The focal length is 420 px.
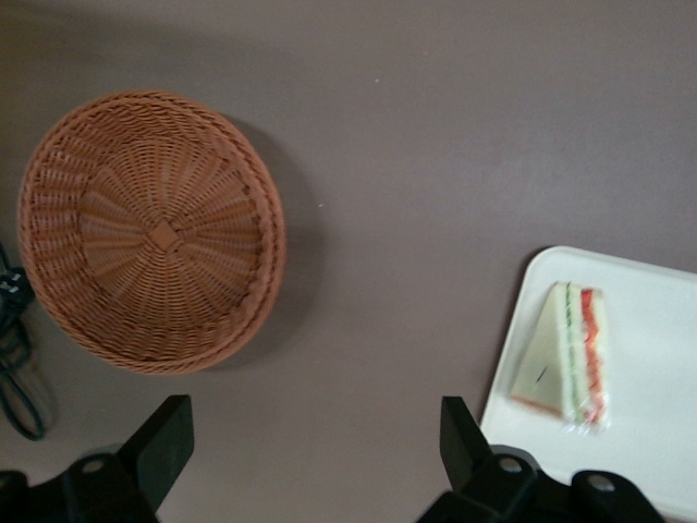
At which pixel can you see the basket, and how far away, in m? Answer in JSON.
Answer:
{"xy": [153, 231], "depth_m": 0.463}

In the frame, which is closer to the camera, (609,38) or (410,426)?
(609,38)

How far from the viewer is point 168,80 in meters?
0.453

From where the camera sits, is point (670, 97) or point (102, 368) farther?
point (102, 368)

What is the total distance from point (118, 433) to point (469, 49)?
1.991 feet

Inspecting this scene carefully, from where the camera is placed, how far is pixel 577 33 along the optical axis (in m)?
0.405

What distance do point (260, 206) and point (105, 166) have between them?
0.192m

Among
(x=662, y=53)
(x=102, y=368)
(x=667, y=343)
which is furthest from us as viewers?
(x=102, y=368)

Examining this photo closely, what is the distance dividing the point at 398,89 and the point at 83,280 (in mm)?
408

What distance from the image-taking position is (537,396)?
459 mm

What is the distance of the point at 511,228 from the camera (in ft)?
1.448

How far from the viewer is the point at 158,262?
0.470 metres

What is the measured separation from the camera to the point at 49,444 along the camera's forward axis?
0.549 metres

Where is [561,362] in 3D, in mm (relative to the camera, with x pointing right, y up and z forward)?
(200, -91, 401)

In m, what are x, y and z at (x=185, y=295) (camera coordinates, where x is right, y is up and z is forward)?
(-0.186, -0.032, 0.473)

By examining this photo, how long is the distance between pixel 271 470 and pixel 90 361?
26.2cm

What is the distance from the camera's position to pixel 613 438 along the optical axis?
46.6cm

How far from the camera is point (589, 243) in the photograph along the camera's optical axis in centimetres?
43.6
